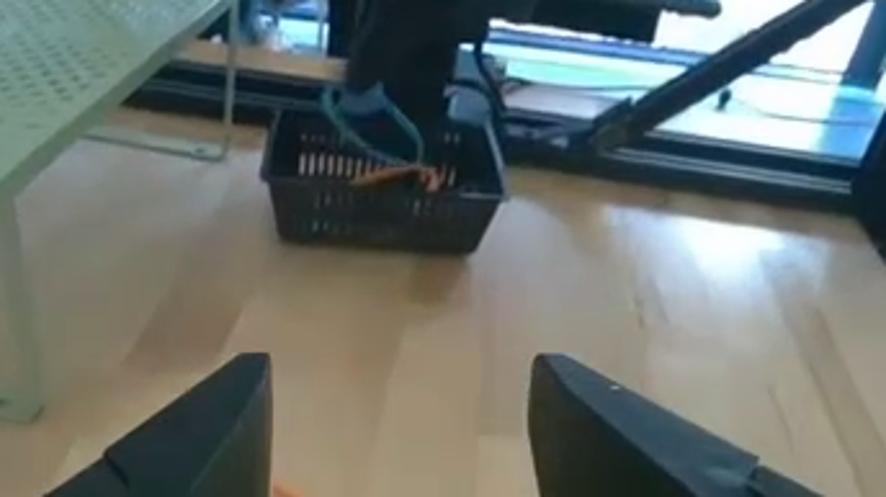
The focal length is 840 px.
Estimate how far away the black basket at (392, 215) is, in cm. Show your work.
True size ≈ 15.6 cm
Edge pixels: (261, 174), (505, 193)
Size in pixels = √((505 - 261)² + (193 - 174)²) = 245 px
Depth = focal length × true size / size in pixels = 840 × 15.6 / 245 = 53.5 cm
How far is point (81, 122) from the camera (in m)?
0.38
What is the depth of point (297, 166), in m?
0.61
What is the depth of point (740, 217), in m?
0.63
